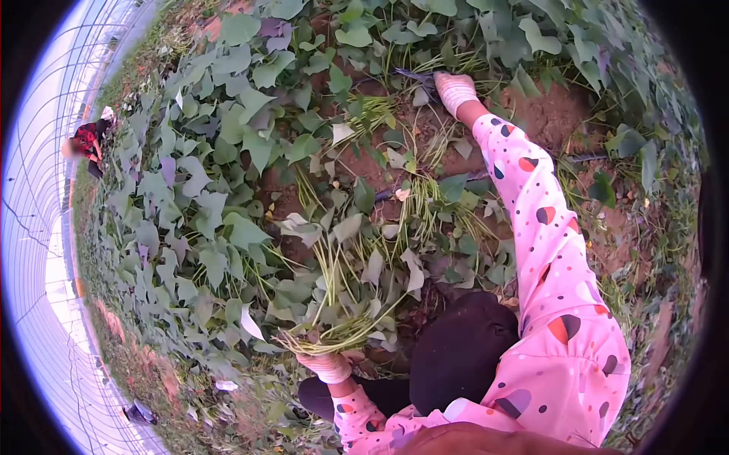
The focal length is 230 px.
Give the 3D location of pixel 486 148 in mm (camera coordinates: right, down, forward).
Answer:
(220, -133, 347)

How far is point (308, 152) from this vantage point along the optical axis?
1.590ft

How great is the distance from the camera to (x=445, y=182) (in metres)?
0.40

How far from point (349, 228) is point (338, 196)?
135mm

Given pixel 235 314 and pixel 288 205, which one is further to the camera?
pixel 288 205

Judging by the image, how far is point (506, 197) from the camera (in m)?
0.34

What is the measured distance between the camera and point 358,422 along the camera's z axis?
324mm

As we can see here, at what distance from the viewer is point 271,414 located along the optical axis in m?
0.45

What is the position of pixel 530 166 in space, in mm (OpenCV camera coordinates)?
(244, -84, 261)

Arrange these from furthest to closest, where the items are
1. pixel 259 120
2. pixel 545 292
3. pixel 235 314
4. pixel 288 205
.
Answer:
pixel 288 205 → pixel 235 314 → pixel 259 120 → pixel 545 292

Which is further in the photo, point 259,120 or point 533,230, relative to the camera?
point 259,120

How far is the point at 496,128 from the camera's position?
326mm

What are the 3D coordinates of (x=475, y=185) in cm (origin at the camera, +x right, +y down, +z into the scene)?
(28.7, -9.8, 52.7)

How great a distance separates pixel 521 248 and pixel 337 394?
0.39 metres

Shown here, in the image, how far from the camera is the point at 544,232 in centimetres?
20.9

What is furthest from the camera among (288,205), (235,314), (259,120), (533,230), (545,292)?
(288,205)

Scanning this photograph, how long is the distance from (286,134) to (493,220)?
2.146 feet

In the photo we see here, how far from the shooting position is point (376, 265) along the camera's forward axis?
19.04 inches

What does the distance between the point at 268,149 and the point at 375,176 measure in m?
0.31

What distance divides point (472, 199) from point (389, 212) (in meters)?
0.21

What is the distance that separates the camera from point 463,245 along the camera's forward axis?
0.45m

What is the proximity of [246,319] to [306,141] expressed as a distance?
1.431ft

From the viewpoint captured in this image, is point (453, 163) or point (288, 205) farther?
point (288, 205)
